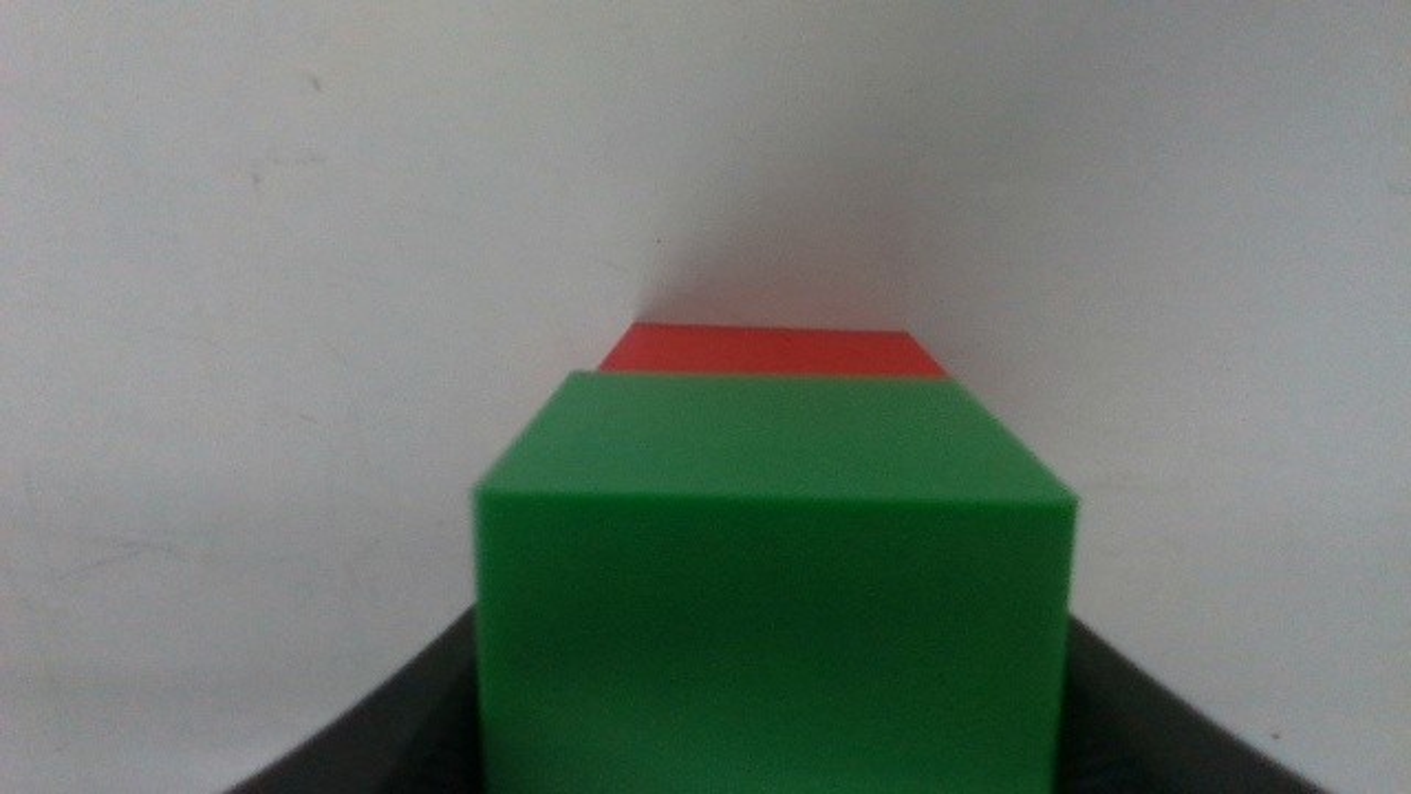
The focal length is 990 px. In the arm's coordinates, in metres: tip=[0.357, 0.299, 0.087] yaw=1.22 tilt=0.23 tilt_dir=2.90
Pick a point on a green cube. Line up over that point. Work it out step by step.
Green cube: pixel (777, 543)
Where the gripper would land: (752, 670)
Offset right in the picture ≈ 0.002 m
Offset up in the picture ≈ 0.023 m
Picture right, in the arm's axes = (cos(yaw), sin(yaw)) = (cos(1.22), sin(1.22)) = (0.344, 0.939)
Picture up, in the arm's axes = (-sin(yaw), cos(yaw)) = (-0.939, 0.344)
Move = offset right × picture right + offset up × picture up = 0.002 × (0.344, 0.939) + 0.023 × (-0.939, 0.344) = (-0.021, 0.010) m
Goal = tip + move = (0.357, 0.299) + (-0.021, 0.010) = (0.336, 0.309) m
Distance to move = √((-0.021)² + 0.010²) = 0.023 m
Lined up before the move (within 0.02 m)? 0.023 ≥ 0.02, so no
